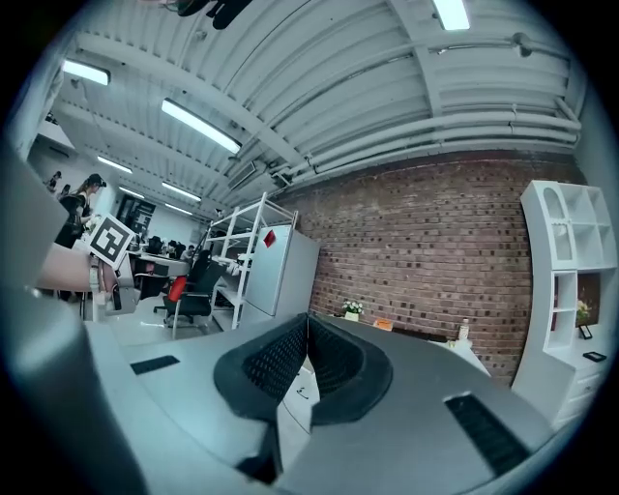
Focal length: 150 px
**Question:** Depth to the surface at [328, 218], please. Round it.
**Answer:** Approx. 1.9 meters.

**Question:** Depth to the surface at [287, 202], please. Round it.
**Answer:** Approx. 2.6 meters.

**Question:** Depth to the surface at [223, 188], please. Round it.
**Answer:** Approx. 3.4 meters.

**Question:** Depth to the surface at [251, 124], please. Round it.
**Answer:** Approx. 1.5 meters.

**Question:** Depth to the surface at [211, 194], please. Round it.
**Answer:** Approx. 3.9 meters.

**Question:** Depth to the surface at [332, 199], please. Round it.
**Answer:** Approx. 1.9 meters.

